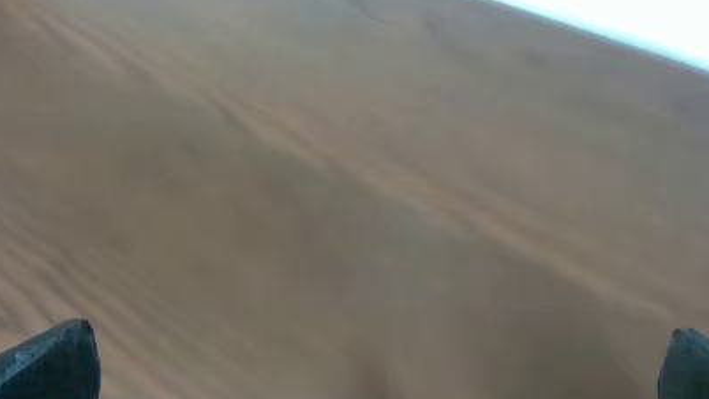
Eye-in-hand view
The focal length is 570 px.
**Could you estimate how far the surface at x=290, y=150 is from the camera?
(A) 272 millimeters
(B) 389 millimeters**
(B) 389 millimeters

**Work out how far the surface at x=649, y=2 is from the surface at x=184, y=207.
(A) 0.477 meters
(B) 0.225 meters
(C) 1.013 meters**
(A) 0.477 meters

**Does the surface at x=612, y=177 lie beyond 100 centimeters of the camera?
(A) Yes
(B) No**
(B) No

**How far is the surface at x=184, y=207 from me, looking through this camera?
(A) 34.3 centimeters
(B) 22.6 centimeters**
(A) 34.3 centimeters

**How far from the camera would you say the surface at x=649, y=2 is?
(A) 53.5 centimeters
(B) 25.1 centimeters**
(A) 53.5 centimeters

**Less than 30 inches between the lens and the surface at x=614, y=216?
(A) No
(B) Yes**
(B) Yes

